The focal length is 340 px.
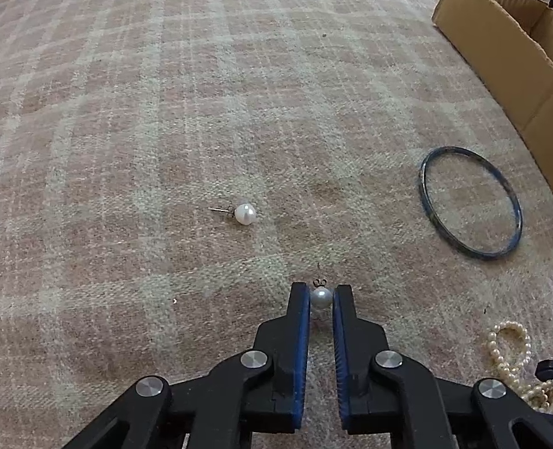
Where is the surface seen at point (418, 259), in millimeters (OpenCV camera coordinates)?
(63, 16, 140)

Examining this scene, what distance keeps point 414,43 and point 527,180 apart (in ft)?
0.464

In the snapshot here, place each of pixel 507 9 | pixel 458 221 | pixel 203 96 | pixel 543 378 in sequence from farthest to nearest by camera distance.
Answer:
1. pixel 507 9
2. pixel 203 96
3. pixel 458 221
4. pixel 543 378

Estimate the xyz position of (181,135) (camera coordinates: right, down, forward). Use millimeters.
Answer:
(-48, -43, 158)

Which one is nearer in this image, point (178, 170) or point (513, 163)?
point (178, 170)

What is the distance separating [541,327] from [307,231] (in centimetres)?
13.4

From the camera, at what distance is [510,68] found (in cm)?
17.8

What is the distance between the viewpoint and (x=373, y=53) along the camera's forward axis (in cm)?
21.1

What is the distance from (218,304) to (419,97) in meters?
0.173

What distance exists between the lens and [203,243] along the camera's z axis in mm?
135

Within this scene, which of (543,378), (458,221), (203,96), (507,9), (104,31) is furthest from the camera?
(507,9)

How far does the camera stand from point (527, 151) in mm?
182

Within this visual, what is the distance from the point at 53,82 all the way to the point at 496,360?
0.294 m

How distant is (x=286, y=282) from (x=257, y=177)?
0.164 ft

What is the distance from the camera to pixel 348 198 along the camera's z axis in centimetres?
15.1

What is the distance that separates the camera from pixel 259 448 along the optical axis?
0.339 ft

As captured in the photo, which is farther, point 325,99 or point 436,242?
point 325,99

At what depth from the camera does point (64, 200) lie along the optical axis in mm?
135

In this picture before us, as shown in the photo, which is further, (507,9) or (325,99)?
(507,9)

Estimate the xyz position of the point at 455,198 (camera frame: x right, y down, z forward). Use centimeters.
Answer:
(9.3, -1.3, 15.7)

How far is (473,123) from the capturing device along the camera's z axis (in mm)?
188

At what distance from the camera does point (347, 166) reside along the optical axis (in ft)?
0.523

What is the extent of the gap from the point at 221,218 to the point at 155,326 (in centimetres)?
5.2
